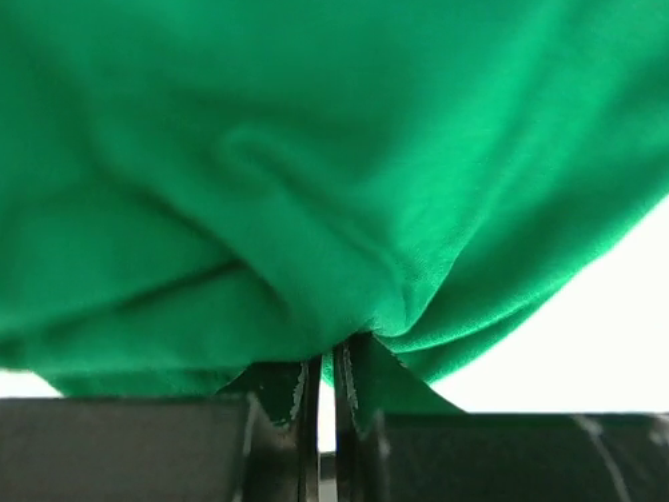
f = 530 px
**Is it pixel column 630, row 275 or pixel column 353, row 297 that's farther from the camera?**
pixel column 630, row 275

**Would pixel column 42, row 66 be more than 2 in from the camera in this shot? Answer yes or no.**
yes

**Is pixel column 110, row 206 nearer than 3 in to the camera or not? Answer yes or no.**
no

**I want to know how far pixel column 612, row 27 is from the camera. I need it in inches.**
4.2 in

**What is the distance between the camera and pixel column 557, row 103? I need it in inches.**
4.5 in

**If you measured straight from pixel column 42, row 66 to pixel column 557, row 103 with a ruler, what would you get? I need it in inches.**
4.2 in

**how far away is pixel column 245, row 279 from the camera in this shot
I need it in inches.**
4.8 in

